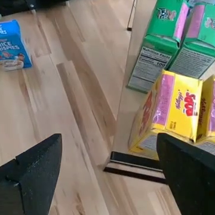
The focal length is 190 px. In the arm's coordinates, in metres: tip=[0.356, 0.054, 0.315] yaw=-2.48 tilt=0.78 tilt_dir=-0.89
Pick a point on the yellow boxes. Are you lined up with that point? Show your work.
Yellow boxes: pixel (191, 116)
Spot straight below the gripper: (101, 180)
Error right in the picture ≈ 0.078 m
Error up in the picture ≈ 0.037 m
Picture right, in the arm's axes = (cos(yaw), sin(yaw)) = (cos(-2.48), sin(-2.48)) = (-0.789, -0.614)
Picture up, in the arm's axes = (-sin(yaw), cos(yaw)) = (0.614, -0.789)
Move = error right · picture right + error up · picture up = 0.078 · (-0.789, -0.614) + 0.037 · (0.614, -0.789) = (-0.039, -0.077) m
Goal = tip + move = (0.356, 0.054) + (-0.039, -0.077) = (0.317, -0.023) m
Distance to move = √((-0.039)² + (-0.077)²) = 0.086 m
Lined up (within 0.02 m)? 0.086 ≥ 0.02, so no
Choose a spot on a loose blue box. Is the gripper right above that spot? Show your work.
Loose blue box: pixel (6, 43)
Spot straight below the gripper: (101, 180)
Error right in the picture ≈ -0.206 m
Error up in the picture ≈ 0.276 m
Picture right, in the arm's axes = (cos(yaw), sin(yaw)) = (cos(-2.48), sin(-2.48)) = (-0.789, -0.614)
Picture up, in the arm's axes = (-sin(yaw), cos(yaw)) = (0.614, -0.789)
Move = error right · picture right + error up · picture up = -0.206 · (-0.789, -0.614) + 0.276 · (0.614, -0.789) = (0.332, -0.091) m
Goal = tip + move = (0.356, 0.054) + (0.332, -0.091) = (0.688, -0.037) m
Distance to move = √(0.332² + (-0.091)²) = 0.344 m
Lined up (within 0.02 m)? 0.344 ≥ 0.02, so no
